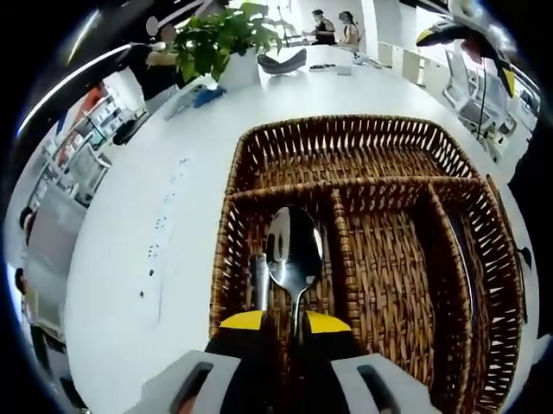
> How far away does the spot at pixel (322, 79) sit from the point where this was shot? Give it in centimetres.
36.5 centimetres.
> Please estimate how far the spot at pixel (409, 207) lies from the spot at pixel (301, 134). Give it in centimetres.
13.7 centimetres.
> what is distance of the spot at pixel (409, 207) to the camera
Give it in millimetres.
140 millimetres.
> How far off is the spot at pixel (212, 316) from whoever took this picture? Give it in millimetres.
94 millimetres.
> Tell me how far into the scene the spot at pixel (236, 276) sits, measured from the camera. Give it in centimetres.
13.0 centimetres.
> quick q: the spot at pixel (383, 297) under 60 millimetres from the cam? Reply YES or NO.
NO.
